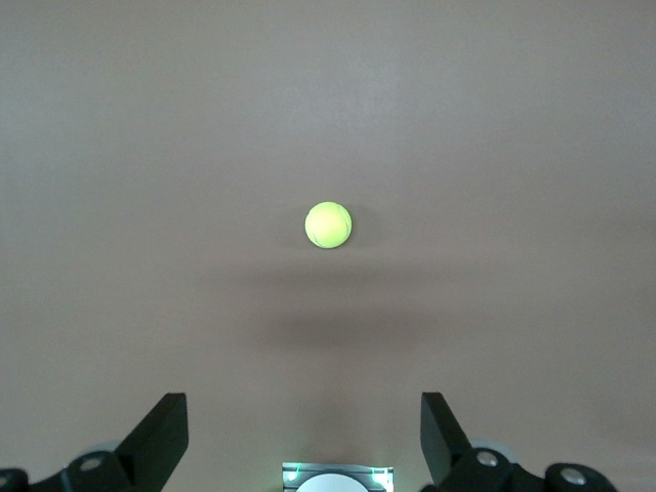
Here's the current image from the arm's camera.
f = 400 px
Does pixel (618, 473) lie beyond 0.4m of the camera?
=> Yep.
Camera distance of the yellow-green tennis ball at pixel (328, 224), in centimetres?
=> Approx. 55.5cm.
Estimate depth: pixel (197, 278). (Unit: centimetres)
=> Approx. 63.0cm.
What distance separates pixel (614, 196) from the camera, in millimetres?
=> Approx. 567mm.
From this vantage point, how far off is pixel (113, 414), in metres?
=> Approx. 0.691m.
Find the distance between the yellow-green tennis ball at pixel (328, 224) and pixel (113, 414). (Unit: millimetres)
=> Approx. 516mm.
